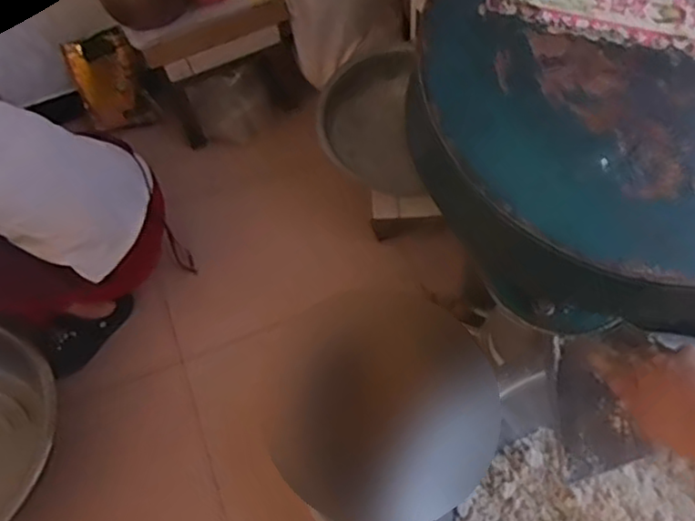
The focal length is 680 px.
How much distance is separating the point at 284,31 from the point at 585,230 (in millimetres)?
1440

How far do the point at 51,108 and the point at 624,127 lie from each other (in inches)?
71.68

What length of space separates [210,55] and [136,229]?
0.470 meters

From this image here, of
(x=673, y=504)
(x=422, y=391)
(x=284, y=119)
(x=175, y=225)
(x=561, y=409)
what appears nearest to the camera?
(x=561, y=409)

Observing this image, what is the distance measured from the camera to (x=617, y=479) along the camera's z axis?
0.655m

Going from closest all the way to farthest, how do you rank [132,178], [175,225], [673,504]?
[673,504] < [132,178] < [175,225]

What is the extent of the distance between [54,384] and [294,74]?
3.131ft

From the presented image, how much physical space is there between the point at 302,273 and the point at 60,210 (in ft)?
1.966

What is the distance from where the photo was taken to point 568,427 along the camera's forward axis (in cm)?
57.7

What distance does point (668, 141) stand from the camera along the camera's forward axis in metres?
0.376

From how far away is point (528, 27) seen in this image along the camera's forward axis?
41.4 centimetres

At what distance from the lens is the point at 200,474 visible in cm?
142.6

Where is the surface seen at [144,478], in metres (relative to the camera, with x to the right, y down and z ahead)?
(-0.427, 0.459, 1.425)

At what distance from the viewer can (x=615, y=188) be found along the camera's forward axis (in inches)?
14.48

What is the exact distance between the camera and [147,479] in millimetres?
1424

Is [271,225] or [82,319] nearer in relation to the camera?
[82,319]

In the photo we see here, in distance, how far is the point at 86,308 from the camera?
58.45 inches

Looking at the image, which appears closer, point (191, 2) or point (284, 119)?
point (191, 2)

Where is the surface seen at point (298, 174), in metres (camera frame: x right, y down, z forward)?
(-0.130, -0.227, 1.787)

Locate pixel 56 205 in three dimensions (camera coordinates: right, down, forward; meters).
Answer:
(-0.601, -0.114, 1.398)

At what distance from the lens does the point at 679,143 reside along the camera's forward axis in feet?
1.231

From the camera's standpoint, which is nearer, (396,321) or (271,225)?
(396,321)

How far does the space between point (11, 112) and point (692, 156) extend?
1336 mm
